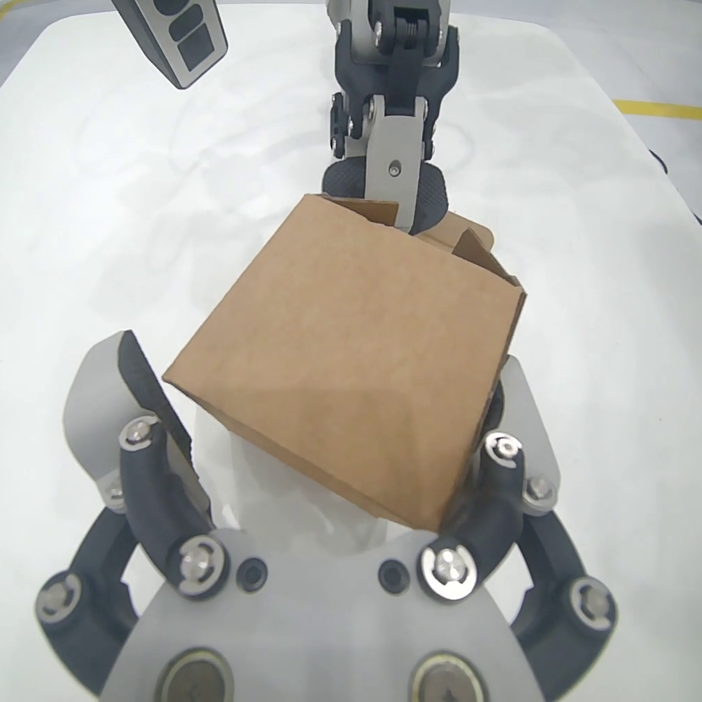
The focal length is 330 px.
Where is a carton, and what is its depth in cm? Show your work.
Pixel: (350, 331)
Opposite edges: (238, 279), (482, 422)
Size in pixels = √((482 - 238)² + (422 - 279)²) = 283 px
Real size ≈ 8.3 cm
Depth = focal length · real size / size in pixels = 330 · 8.3 / 283 = 9.7 cm
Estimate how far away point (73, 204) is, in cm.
21.9
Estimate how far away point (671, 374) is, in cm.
18.3
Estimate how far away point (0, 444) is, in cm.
15.4
